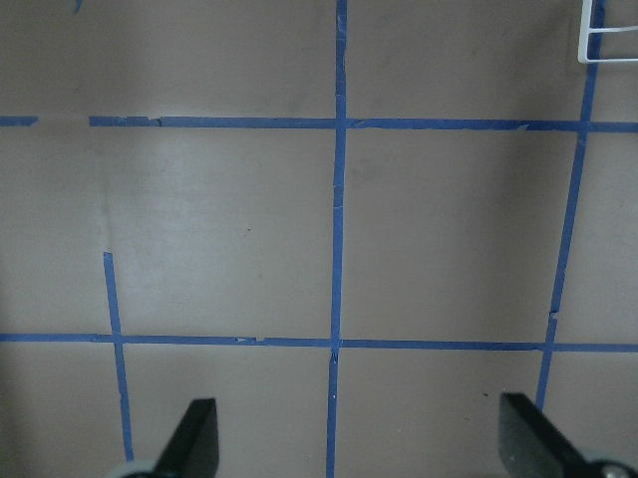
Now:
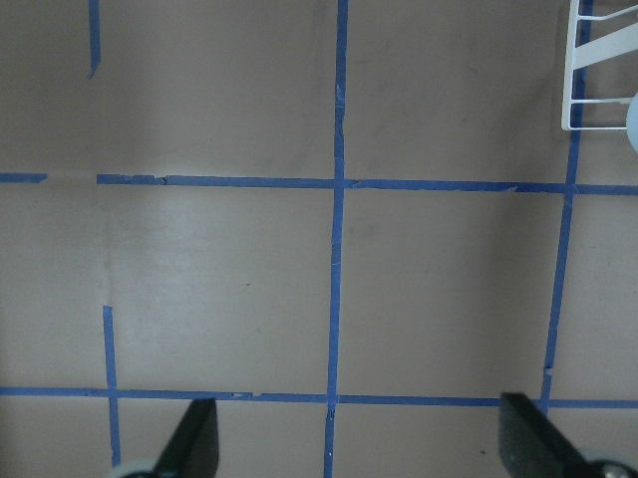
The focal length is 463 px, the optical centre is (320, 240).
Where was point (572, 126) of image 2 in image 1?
[589, 58]
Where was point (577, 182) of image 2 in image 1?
[592, 119]
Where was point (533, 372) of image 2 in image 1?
[539, 317]
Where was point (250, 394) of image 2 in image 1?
[254, 339]
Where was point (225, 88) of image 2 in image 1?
[219, 20]
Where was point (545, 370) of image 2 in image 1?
[551, 315]
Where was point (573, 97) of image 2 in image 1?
[592, 25]
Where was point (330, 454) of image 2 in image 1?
[334, 397]
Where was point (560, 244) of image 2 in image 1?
[571, 185]
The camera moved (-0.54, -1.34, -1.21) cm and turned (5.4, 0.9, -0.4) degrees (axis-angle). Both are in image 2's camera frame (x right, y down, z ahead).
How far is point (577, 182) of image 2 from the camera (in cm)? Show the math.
Same point in image 1: (592, 119)
Lens distortion: small
Without the rotation = (592, 119) rotated by (-5.4, -0.9, 0.4) degrees = (578, 167)
Disparity in y = 167 - 182 = -15 px
Pixels from centre = 167 - 240 = -73 px
Depth = (focal length · move down - pixels from centre · move ahead) / disparity = (463 · (-1.34) - (-73) · (-1.21)) / (-15) = (-620.42 - 88.33) / (-15) = -708.75 / (-15) = 47.2 cm
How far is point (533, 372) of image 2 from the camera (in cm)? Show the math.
Same point in image 1: (539, 317)
Lens distortion: small
Without the rotation = (539, 317) rotated by (-5.4, -0.9, 0.4) degrees = (534, 363)
Disparity in y = 363 - 372 = -9 px, too small to triangulate
Depth ≈ 52.4 cm
